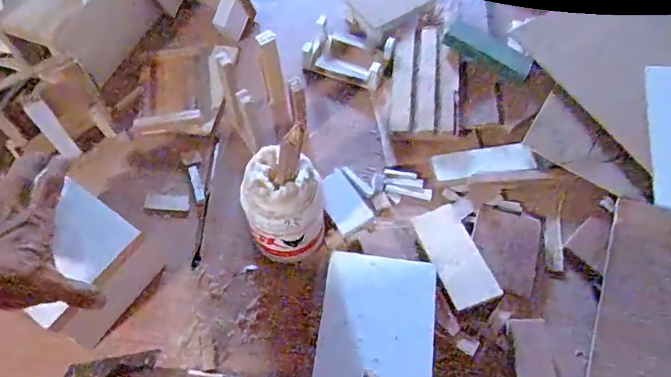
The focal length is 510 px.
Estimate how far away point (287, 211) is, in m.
0.476
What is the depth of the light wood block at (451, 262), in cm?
54.5
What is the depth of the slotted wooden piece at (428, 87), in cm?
65.6
